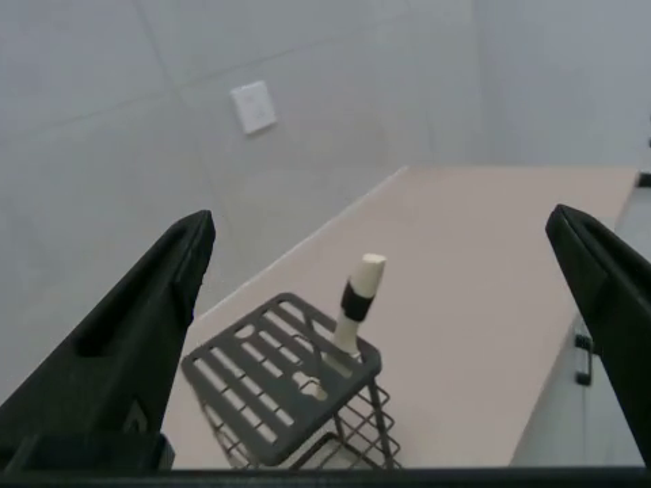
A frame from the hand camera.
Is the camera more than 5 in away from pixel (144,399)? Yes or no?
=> no
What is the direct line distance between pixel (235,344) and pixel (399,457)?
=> approx. 231 mm
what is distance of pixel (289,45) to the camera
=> approx. 939 mm
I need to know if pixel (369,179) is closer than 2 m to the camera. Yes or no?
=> yes
